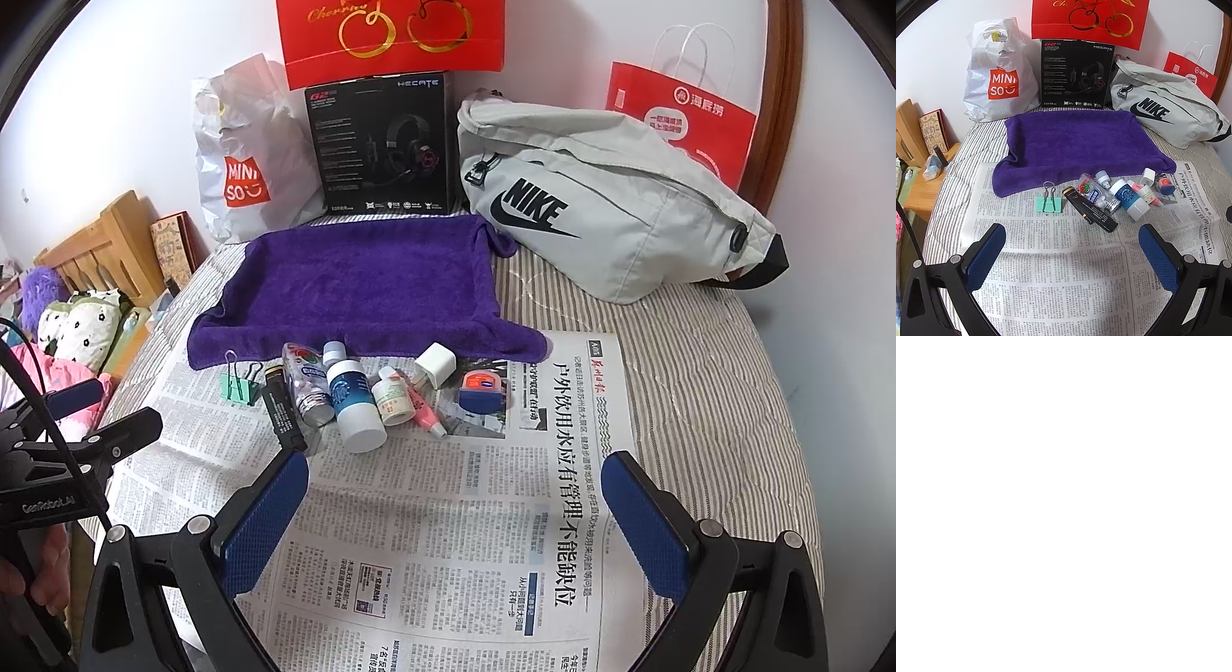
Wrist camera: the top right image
Question: Could you estimate how far the grey Nike bag at [1168, 113] is from the camera, in millimetres? A rough figure will do.
Answer: 365 millimetres

Question: What is the distance between the camera and the newspaper at [1049, 259], in millimetres? A rough figure will do.
Answer: 198 millimetres

Question: Check if the point at [1131, 67] is closer to camera than the black tube at [1089, 213]. Answer yes or no.
Answer: no

Question: the depth at the red-and-blue tin at [1166, 184], in millimetres? A rough figure will do.
Answer: 282 millimetres

Question: depth from camera for the purple towel at [1075, 142]
Give it in millimetres. A rough figure will do.
Answer: 378 millimetres

Question: Figure out the depth difference between the Miniso bag at [997, 75] and the closer point at [1072, 291]
Give it in millimetres. A rough figure will do.
Answer: 169 millimetres

Question: So how far is the blue-and-white bottle at [1129, 199] from the grey Nike bag at [1168, 113], in millimetres? A rough figure will do.
Answer: 308 millimetres

Question: Give me the range from the camera to the blue-and-white bottle at [1129, 199]. Give it in millimetres. A rough figure will do.
Answer: 244 millimetres

